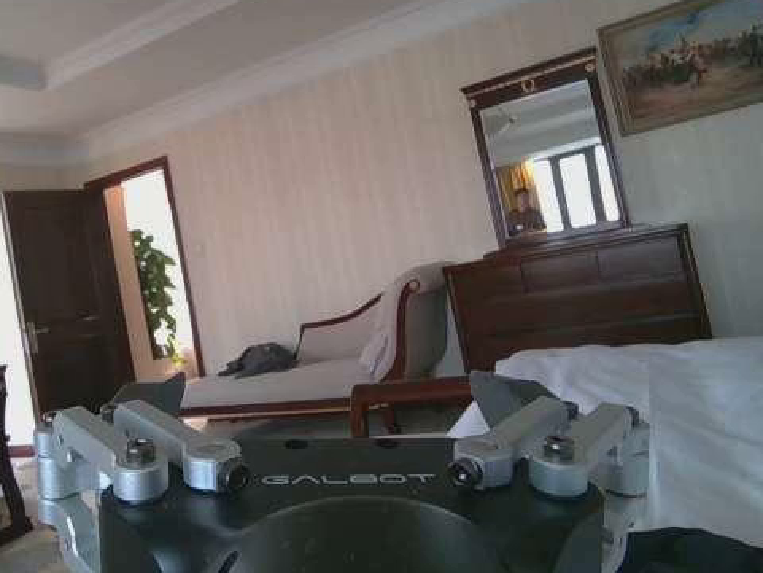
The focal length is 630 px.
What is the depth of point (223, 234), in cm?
463.3
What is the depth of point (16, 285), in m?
4.618
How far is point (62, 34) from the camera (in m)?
3.569
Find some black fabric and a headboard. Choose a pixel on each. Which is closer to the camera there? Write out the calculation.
Black fabric: at (263, 358), depth ≈ 408.5 cm
Headboard: at (622, 287), depth ≈ 295.3 cm
Comparison: 295.3 < 408.5
Answer: headboard
